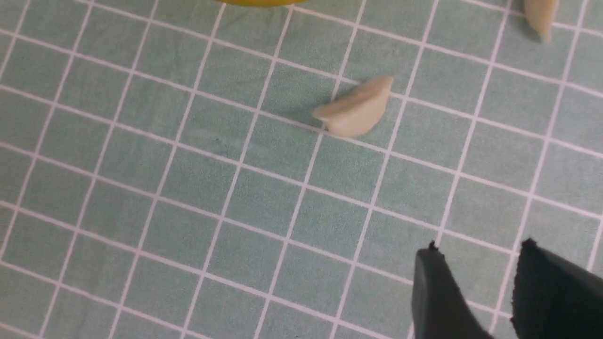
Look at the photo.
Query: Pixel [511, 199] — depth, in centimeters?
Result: I'd estimate 29cm.
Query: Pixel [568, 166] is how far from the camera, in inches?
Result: 11in.
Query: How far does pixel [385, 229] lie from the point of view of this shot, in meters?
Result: Somewhere near 0.29m.
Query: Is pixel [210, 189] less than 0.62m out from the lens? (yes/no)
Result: Yes.
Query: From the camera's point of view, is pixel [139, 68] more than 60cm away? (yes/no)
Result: No.
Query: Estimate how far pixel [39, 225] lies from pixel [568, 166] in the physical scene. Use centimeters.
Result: About 37cm.
